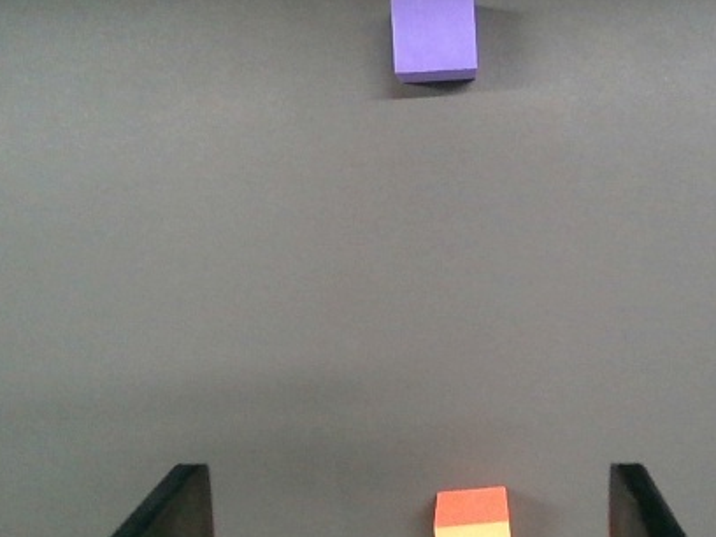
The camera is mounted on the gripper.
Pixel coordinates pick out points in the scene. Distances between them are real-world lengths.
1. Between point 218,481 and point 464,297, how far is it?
27.6 cm
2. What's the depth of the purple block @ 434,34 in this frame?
49.4 cm
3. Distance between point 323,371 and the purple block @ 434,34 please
29.6 cm
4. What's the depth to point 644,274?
54.6 cm
